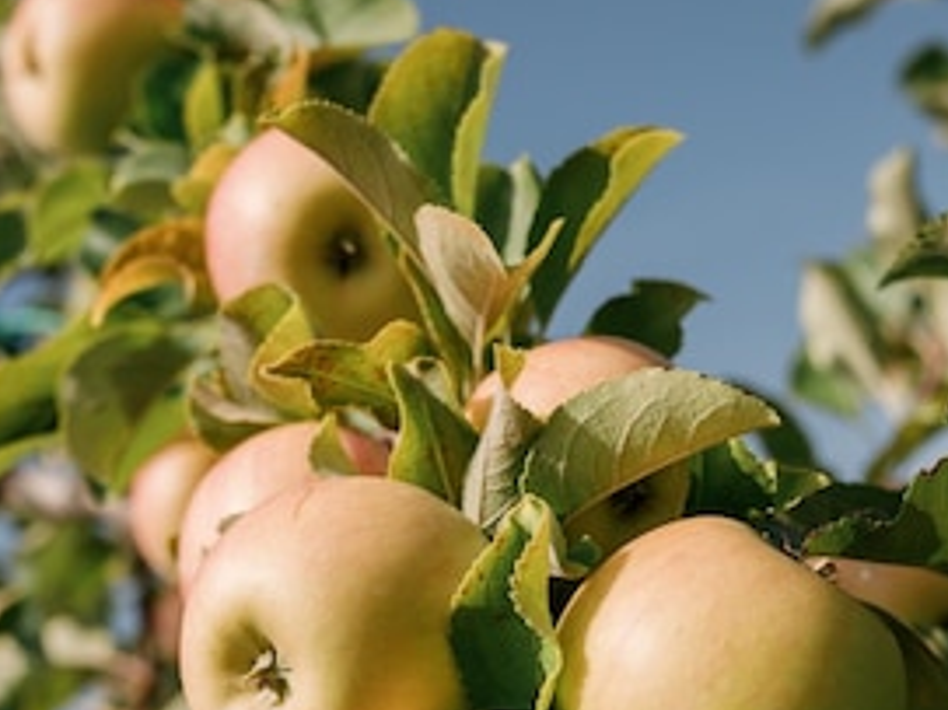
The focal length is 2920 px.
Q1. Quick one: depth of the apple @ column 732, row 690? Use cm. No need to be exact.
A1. 57 centimeters

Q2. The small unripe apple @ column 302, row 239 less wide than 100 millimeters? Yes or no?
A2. yes

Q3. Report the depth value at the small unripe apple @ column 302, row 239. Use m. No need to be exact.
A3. 0.74 meters

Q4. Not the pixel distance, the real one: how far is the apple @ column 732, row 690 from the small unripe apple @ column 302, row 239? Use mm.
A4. 227 millimeters

